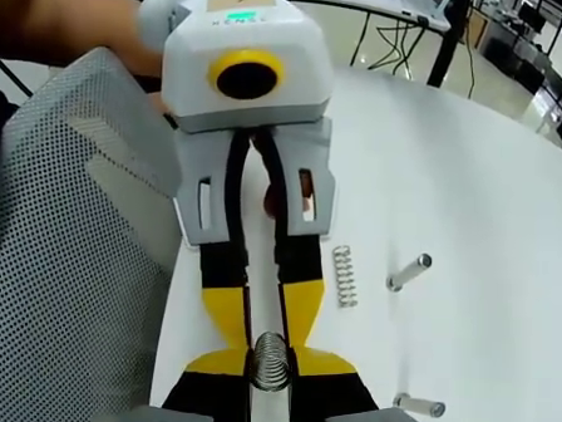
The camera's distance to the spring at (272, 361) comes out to 11 centimeters.
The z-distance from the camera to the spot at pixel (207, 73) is 8 centimeters.
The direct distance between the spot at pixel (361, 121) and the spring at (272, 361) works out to 33 centimeters.
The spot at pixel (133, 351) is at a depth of 20 centimeters.
